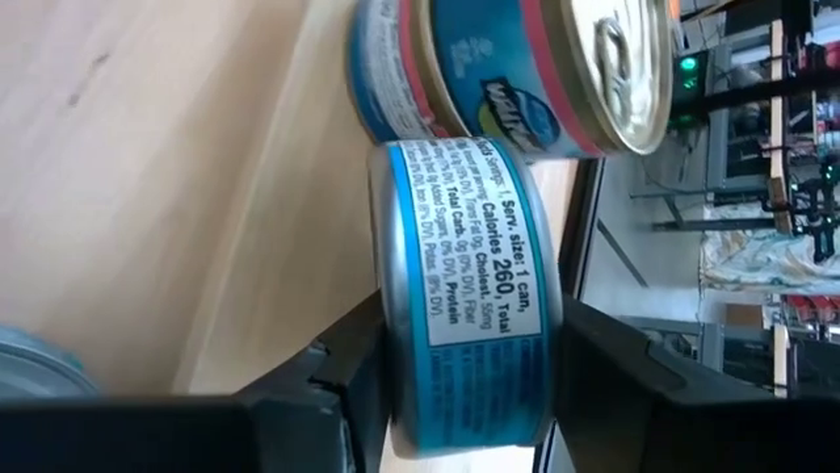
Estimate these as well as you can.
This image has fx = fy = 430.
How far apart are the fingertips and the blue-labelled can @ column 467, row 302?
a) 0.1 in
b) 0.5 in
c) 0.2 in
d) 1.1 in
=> d
